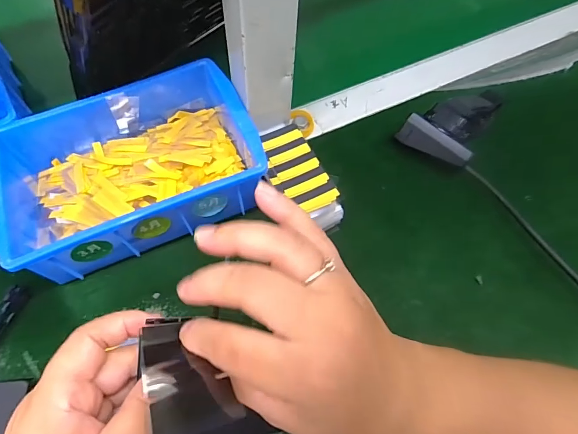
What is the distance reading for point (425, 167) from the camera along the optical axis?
0.351 meters

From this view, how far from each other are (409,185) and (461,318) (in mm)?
118

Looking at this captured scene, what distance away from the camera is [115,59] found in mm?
389

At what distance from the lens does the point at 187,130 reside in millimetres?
337

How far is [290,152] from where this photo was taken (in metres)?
0.315

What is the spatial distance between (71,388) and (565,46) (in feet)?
1.862

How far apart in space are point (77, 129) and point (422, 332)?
0.342m

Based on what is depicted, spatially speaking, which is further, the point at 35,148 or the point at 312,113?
the point at 312,113

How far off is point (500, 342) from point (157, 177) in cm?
30.8

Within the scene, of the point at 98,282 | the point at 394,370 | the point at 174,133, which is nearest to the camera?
the point at 394,370

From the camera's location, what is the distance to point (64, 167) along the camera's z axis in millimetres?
321

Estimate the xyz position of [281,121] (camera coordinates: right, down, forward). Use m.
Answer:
(-0.007, -0.085, 0.331)

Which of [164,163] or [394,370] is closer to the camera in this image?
[394,370]

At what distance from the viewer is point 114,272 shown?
30.3 centimetres

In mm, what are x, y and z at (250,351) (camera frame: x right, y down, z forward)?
(-16, 54, 150)

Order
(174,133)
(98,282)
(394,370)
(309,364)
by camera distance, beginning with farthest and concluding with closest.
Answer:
(174,133), (98,282), (394,370), (309,364)

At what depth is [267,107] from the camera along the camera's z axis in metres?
0.315

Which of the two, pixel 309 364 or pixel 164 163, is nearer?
pixel 309 364

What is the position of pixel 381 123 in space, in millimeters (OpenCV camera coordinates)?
(94, -96, 383)

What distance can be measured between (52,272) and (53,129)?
12.9cm

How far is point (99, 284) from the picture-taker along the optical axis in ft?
0.983

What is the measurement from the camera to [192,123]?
34.4 cm
